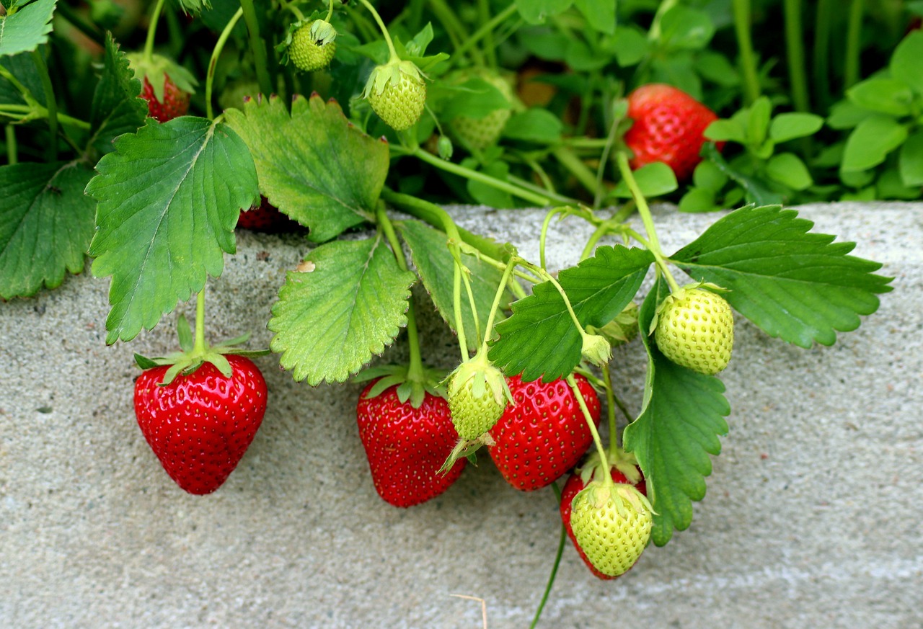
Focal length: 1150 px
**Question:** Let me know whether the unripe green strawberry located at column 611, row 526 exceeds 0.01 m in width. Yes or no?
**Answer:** Yes

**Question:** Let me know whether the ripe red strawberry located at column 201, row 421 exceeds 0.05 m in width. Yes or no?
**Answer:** No

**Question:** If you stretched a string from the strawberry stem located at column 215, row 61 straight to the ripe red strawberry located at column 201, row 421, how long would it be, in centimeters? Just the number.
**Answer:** 9.6

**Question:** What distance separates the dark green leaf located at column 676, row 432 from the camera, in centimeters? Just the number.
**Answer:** 31.2

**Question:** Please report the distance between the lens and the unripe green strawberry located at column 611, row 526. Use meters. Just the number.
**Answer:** 0.295

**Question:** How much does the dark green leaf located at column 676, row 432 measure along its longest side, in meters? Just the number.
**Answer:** 0.070

